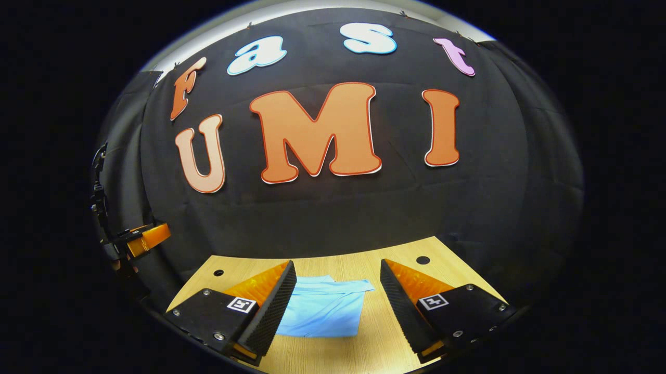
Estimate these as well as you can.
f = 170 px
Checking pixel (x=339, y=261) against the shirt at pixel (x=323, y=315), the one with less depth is the shirt at pixel (x=323, y=315).
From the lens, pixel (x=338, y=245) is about 60 cm away.
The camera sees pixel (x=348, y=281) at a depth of 47 cm.
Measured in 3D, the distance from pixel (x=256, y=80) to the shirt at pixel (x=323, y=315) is 80 cm.
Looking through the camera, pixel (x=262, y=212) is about 52 cm away.
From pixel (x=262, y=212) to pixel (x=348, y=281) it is 39 cm.
